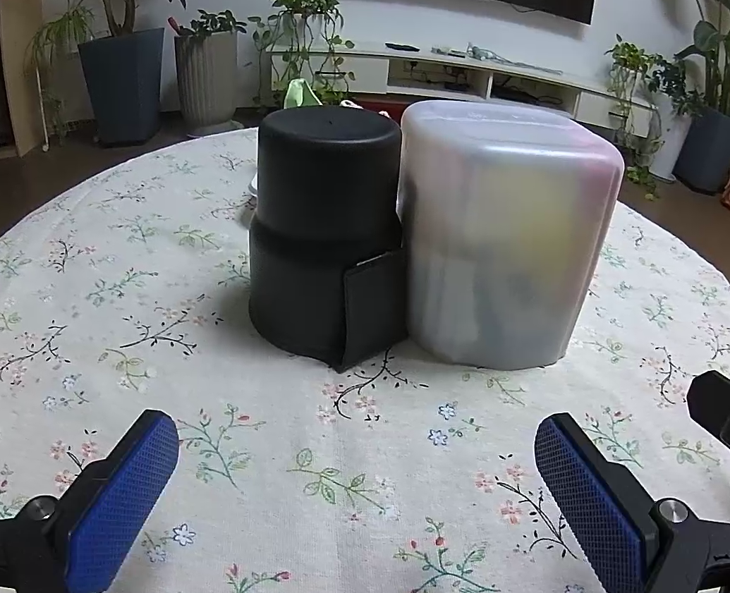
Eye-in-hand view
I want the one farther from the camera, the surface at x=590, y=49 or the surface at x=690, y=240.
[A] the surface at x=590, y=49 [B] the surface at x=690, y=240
[A] the surface at x=590, y=49

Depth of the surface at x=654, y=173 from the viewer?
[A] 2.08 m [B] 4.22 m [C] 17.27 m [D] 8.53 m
[A] 2.08 m

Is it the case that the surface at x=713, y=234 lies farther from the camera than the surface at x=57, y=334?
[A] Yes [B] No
[A] Yes

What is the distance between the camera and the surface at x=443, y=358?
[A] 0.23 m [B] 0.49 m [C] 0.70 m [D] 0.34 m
[A] 0.23 m

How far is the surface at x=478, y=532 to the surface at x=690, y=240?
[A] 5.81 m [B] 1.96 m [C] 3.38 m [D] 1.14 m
[B] 1.96 m

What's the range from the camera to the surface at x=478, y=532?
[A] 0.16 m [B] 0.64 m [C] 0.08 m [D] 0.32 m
[A] 0.16 m

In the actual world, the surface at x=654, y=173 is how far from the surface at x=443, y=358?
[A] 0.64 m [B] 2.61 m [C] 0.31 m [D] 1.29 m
[B] 2.61 m

